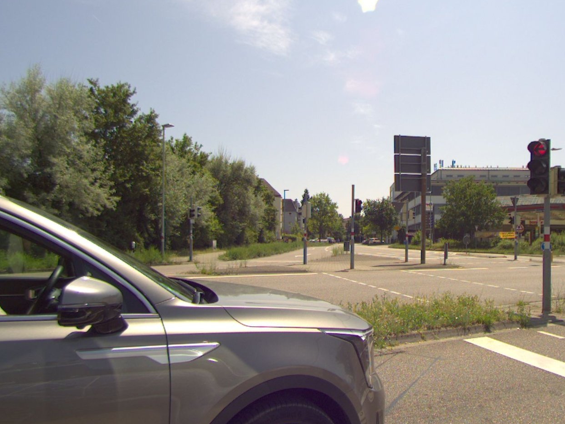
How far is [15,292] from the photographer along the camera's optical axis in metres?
3.02

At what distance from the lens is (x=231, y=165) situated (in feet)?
147

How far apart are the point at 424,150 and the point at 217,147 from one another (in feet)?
85.8

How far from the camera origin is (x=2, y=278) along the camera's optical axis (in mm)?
3002

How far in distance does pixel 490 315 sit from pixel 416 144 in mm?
18193

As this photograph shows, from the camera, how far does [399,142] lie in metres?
24.2

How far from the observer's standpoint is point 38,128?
23190 millimetres

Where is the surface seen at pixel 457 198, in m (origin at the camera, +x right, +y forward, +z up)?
(22.40, 55.59, 1.66)

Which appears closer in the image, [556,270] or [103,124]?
[556,270]

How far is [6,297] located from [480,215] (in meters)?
60.4

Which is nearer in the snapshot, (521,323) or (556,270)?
(521,323)

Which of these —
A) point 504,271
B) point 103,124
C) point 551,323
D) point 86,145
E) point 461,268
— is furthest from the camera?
point 103,124

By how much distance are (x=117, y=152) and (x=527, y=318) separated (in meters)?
24.1

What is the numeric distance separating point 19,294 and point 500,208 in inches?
2560

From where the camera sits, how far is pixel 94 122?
25.4m

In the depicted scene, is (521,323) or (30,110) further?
(30,110)

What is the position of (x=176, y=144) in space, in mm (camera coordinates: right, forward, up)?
(-8326, 37041, 5126)

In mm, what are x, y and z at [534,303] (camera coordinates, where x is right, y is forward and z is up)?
(5497, 9245, -1924)

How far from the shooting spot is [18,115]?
22476mm

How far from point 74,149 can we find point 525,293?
861 inches

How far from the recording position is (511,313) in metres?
7.52

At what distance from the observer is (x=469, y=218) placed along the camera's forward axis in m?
53.0

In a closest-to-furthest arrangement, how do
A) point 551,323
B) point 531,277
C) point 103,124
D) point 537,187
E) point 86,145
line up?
point 551,323, point 537,187, point 531,277, point 86,145, point 103,124
